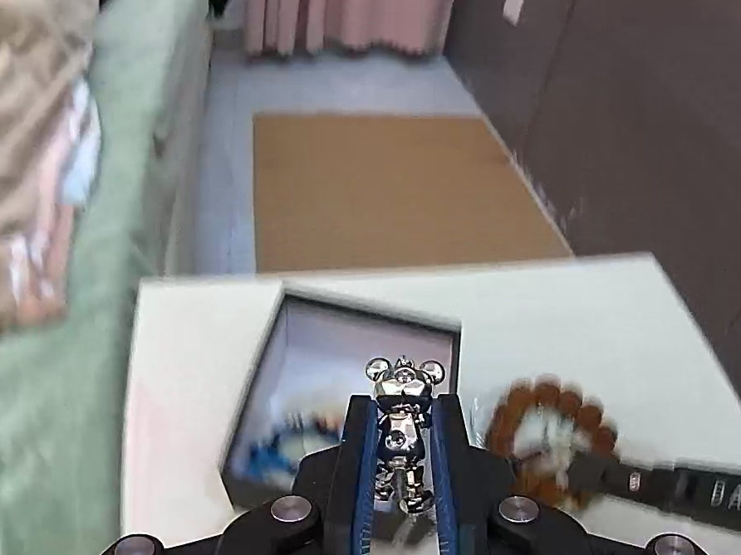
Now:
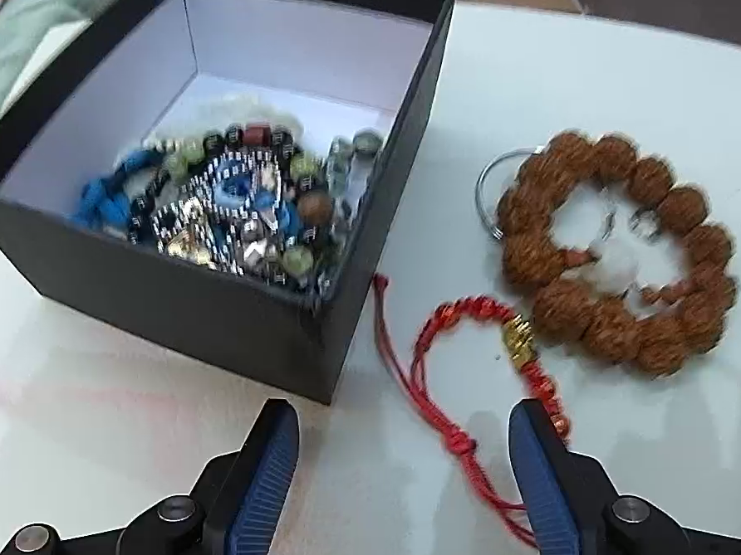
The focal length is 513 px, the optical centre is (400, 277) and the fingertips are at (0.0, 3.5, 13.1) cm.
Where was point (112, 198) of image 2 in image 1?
[272, 455]
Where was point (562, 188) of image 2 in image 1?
[518, 420]
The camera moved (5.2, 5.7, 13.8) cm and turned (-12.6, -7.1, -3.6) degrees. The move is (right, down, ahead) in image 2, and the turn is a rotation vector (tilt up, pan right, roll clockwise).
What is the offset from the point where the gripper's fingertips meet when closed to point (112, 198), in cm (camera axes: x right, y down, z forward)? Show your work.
Same point in image 1: (272, 455)
Lens distortion: too large to triangulate
Depth ≈ 14.2 cm
Right of the camera ≈ -9.1 cm
Down from the camera ≈ -2.5 cm
From the fingertips = (right, down, depth) − fingertips = (-9.1, -2.5, 14.2) − (0.0, 3.5, 13.1) = (-9.1, -6.0, 1.1) cm
Between the fingers? no
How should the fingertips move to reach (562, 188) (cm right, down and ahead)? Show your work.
Same point in image 1: (518, 420)
Lens distortion: too large to triangulate
Depth ≈ 16.4 cm
Right of the camera ≈ 5.5 cm
Down from the camera ≈ -3.0 cm
From the fingertips = (right, down, depth) − fingertips = (5.5, -3.0, 16.4) − (0.0, 3.5, 13.1) = (5.5, -6.5, 3.3) cm
Between the fingers? no
